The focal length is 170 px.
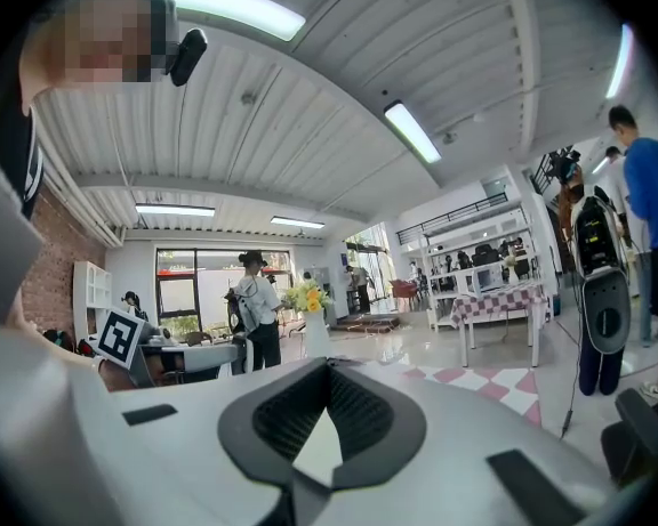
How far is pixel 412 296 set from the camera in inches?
202.67

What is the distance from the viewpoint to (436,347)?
86.43 inches

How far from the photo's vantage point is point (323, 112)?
157.3 centimetres

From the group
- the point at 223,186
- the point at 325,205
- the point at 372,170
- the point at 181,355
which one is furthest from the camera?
the point at 325,205

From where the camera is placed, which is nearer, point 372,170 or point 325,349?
point 325,349

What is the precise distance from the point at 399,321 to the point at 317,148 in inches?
162.21

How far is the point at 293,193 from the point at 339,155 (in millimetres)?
1162

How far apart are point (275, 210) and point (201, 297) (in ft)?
8.875

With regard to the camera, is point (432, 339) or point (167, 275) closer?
point (432, 339)

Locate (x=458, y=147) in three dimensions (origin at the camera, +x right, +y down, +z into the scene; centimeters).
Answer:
(215.5, -193.7, 218.2)

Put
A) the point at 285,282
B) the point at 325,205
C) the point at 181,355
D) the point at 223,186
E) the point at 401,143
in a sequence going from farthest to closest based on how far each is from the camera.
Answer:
1. the point at 285,282
2. the point at 325,205
3. the point at 223,186
4. the point at 401,143
5. the point at 181,355

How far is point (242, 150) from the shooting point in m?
1.853

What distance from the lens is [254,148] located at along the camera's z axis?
6.199 ft

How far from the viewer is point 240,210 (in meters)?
3.240

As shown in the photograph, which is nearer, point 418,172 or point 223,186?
point 223,186

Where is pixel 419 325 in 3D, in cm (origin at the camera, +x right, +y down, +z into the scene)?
(207.4, 141.8, 353.5)

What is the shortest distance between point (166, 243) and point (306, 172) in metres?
3.612

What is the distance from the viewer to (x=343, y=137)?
198.1cm

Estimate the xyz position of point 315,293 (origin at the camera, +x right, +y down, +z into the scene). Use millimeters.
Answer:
(-42, 98, 541)

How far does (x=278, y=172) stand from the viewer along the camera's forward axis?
2.447 meters

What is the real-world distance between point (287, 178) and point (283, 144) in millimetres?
715

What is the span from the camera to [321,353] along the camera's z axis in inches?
21.20

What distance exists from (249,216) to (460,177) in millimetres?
4603
